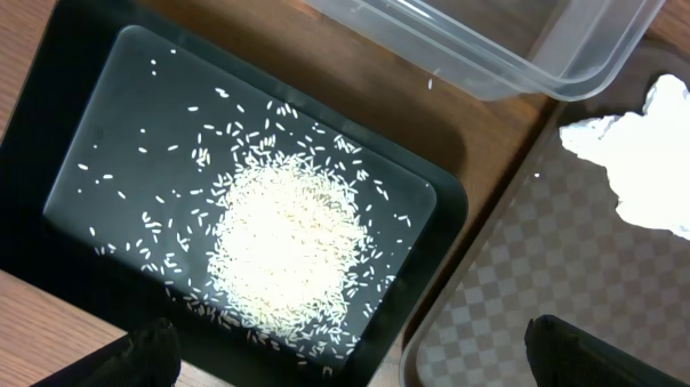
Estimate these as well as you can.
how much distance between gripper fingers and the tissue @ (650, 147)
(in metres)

Around 0.262m to the tissue @ (650, 147).

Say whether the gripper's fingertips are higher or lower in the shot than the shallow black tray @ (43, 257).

The gripper's fingertips are lower in the shot.

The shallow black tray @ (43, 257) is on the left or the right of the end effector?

Left for the shallow black tray @ (43, 257).

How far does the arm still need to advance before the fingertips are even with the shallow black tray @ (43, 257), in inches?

Around 5.5in forward.

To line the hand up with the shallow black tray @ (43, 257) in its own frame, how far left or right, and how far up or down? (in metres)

Go 0.211m left and 0.072m down.

